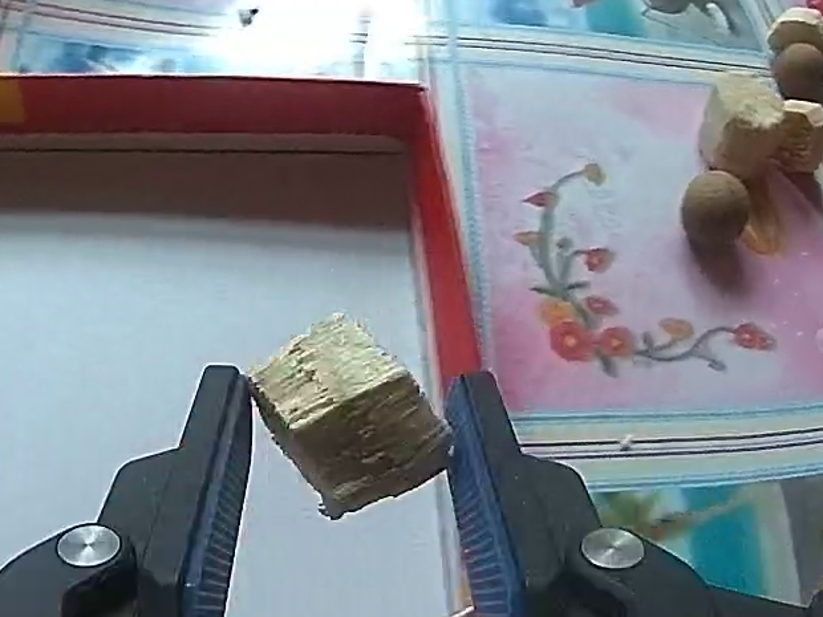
Side to side, the width of the tan chunk at pixel (351, 417) is about 20 millimetres.
The z-distance from the camera to the tan chunk at pixel (351, 417) is 108 millimetres.
